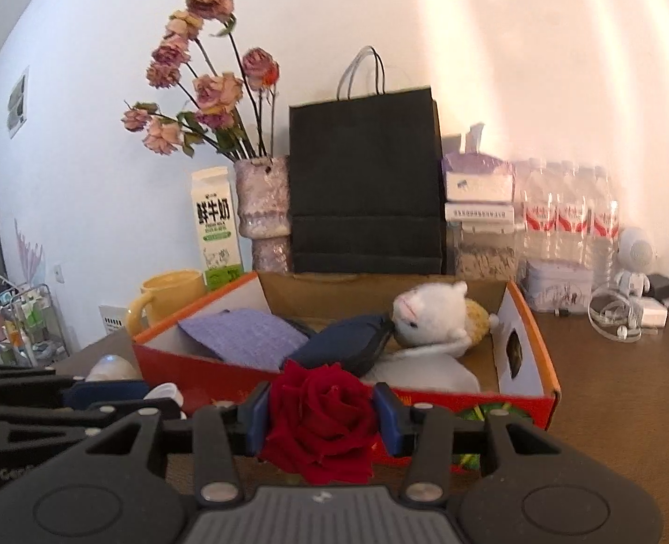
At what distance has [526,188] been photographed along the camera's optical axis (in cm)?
51.8

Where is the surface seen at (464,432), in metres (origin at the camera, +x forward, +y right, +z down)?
(0.081, 0.035, 0.042)

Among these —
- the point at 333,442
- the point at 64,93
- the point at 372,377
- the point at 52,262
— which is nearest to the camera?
the point at 333,442

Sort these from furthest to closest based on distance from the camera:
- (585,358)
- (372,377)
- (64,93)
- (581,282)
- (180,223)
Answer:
(64,93) → (180,223) → (581,282) → (585,358) → (372,377)

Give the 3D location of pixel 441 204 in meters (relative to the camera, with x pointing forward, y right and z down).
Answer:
(0.500, 0.160, -0.103)

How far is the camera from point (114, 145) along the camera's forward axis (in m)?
0.911

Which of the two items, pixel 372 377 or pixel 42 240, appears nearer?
pixel 372 377

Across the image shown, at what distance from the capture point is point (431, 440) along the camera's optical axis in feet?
0.238

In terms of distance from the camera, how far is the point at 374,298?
1.397 ft

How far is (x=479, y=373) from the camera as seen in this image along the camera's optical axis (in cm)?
31.1

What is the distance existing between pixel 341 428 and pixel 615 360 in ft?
1.252

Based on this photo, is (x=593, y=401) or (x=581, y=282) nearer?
(x=593, y=401)

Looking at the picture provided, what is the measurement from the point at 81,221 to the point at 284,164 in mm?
1008

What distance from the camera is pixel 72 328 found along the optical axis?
134.7 centimetres

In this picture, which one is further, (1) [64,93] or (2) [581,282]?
(1) [64,93]

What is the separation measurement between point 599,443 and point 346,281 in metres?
0.333

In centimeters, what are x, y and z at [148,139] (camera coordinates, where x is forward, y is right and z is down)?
(52.8, -32.7, -24.6)

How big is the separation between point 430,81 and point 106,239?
1108mm

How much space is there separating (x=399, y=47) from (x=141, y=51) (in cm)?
78.1

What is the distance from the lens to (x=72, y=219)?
1.111 meters

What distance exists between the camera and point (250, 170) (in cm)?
59.6

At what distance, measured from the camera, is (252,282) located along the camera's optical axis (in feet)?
1.499

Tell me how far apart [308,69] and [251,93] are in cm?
18.3
